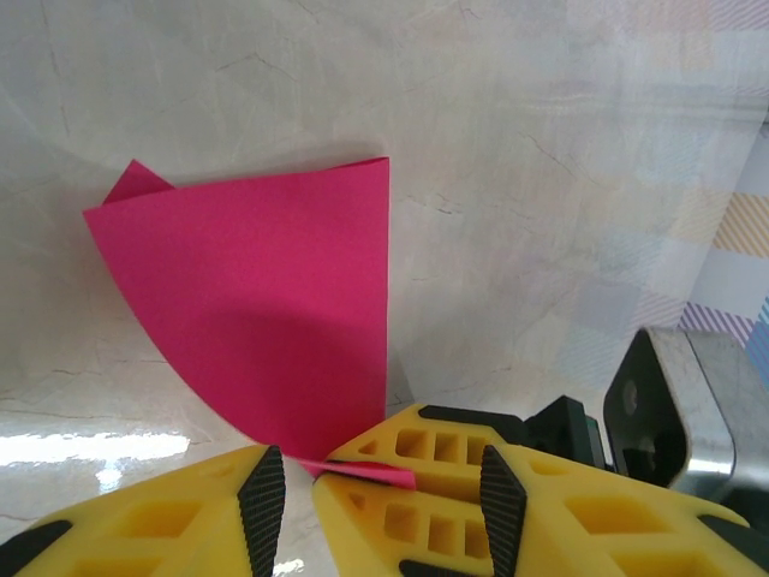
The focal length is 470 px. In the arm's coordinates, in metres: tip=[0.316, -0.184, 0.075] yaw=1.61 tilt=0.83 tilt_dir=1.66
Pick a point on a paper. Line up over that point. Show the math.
Paper: at (252, 279)
Spot straight below the gripper: (227, 364)
Offset right in the image ≈ 0.010 m
Offset up in the image ≈ 0.023 m
Image right, in the arm's axes = (cos(yaw), sin(yaw)) = (cos(1.61), sin(1.61)) = (-0.039, 0.999)
Image up, in the arm's axes = (-sin(yaw), cos(yaw)) = (-0.999, -0.039)
Move = offset right × image right + offset up × image up = 0.010 × (-0.039, 0.999) + 0.023 × (-0.999, -0.039) = (-0.023, 0.009) m
New position = tip + move = (0.316, -0.184) + (-0.023, 0.009) = (0.293, -0.175) m
Length of the move = √((-0.023)² + 0.009²) = 0.025 m
Lined up before moving (within 0.02 m)? 0.025 ≥ 0.02, so no
